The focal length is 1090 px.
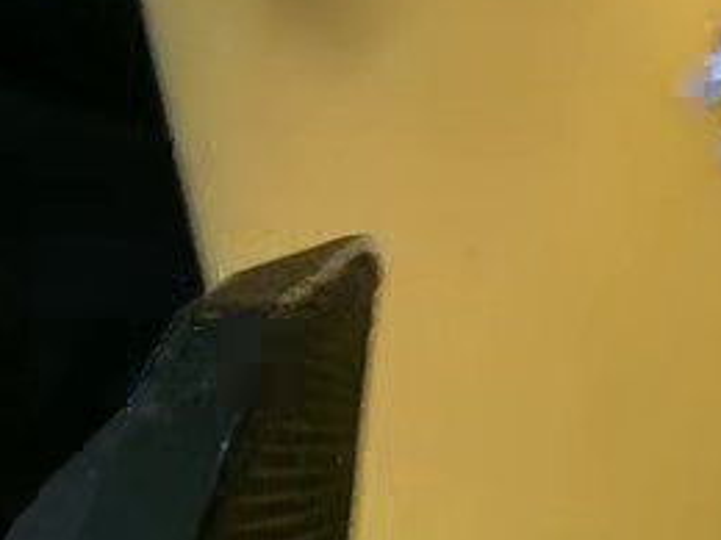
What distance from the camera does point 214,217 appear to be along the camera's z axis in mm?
240

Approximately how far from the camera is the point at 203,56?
25.2cm

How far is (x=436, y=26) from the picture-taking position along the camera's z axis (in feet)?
0.577

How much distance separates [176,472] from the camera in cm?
6.8

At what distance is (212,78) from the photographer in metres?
0.247

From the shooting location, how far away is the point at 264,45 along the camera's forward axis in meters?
0.227

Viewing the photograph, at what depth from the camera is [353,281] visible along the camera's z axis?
10.6 cm

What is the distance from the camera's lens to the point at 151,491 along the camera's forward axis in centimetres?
6.7
